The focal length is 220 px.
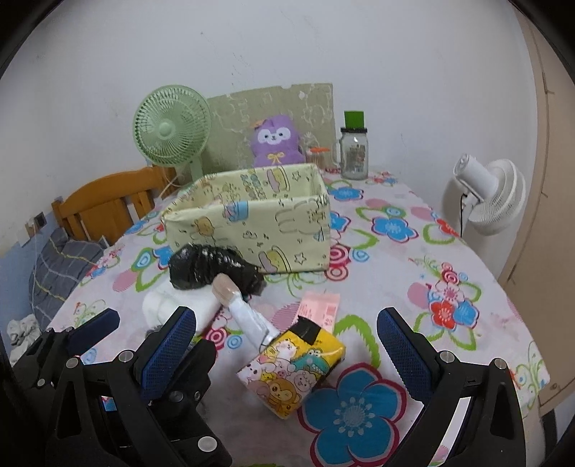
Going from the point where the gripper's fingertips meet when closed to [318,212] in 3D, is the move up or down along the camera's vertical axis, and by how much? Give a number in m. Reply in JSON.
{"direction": "up", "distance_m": 0.072}

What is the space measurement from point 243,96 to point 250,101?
0.099 ft

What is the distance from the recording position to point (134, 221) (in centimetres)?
82.2

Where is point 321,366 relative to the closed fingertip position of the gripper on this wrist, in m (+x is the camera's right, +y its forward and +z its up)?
(0.025, 0.012, -0.050)

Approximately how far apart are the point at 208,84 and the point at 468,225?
3.238ft

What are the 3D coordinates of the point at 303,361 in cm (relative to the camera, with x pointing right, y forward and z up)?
(1.3, 14.5, -8.4)

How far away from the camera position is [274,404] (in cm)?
12.3

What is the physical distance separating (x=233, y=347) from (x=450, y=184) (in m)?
0.903

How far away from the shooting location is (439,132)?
1.850ft

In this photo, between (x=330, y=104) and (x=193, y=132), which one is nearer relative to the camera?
(x=193, y=132)

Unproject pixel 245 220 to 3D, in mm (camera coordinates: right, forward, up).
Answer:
(-43, 231, 27)

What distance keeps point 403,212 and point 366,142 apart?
9.27 inches

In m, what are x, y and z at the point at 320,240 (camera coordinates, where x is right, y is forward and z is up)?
(0.039, 0.244, 0.007)

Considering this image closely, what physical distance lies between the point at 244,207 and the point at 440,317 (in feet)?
0.779

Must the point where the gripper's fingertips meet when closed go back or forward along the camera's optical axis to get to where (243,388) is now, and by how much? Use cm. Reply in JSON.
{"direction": "forward", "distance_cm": 2.8}

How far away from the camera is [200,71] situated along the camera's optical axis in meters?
0.505

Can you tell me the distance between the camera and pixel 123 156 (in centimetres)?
65.1

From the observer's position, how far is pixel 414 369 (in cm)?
6.6

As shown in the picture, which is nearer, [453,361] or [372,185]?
[453,361]

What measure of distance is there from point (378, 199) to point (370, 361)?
0.360 metres

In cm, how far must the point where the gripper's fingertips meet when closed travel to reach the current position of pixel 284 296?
11.6

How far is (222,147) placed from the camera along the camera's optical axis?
0.658 metres

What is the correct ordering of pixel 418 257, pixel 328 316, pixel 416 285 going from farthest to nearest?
pixel 418 257 → pixel 416 285 → pixel 328 316

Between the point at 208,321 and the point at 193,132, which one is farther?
the point at 193,132

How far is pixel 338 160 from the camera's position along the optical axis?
2.182ft

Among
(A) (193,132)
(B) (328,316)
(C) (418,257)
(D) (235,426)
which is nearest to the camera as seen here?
(D) (235,426)

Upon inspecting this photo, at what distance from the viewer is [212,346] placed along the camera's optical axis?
114 millimetres
